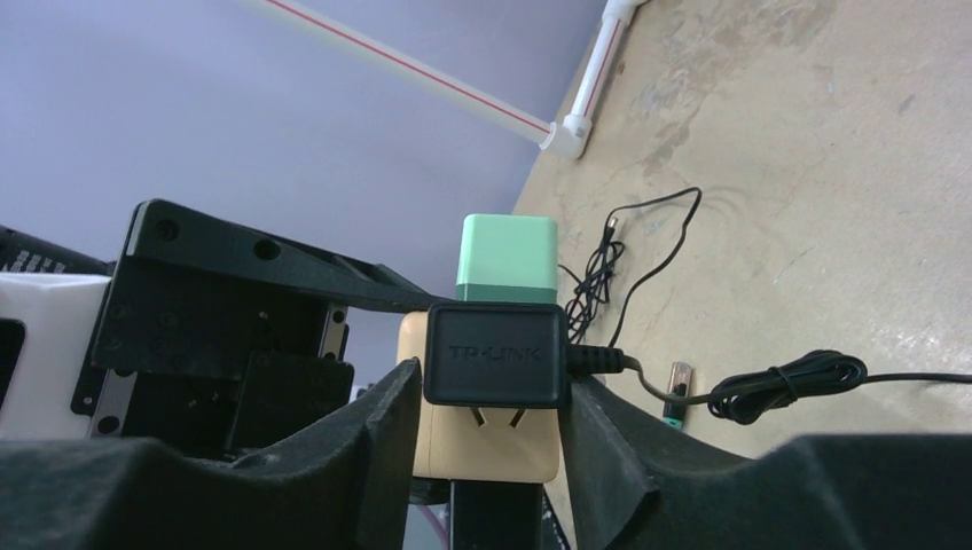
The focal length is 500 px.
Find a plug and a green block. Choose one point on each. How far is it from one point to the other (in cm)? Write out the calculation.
Plug: pixel (495, 355), depth ~ 12.0 cm
Green block: pixel (508, 252), depth ~ 20.3 cm
Difference across the image ~ 3.0 cm
Depth difference = 20.3 - 12.0 = 8.3 cm
Total distance = sqrt(difference across the image**2 + depth difference**2) = sqrt(3.0**2 + 8.3**2) = 8.8 cm
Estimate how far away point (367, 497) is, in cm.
8.5
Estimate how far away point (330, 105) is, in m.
0.64
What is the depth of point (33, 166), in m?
0.59
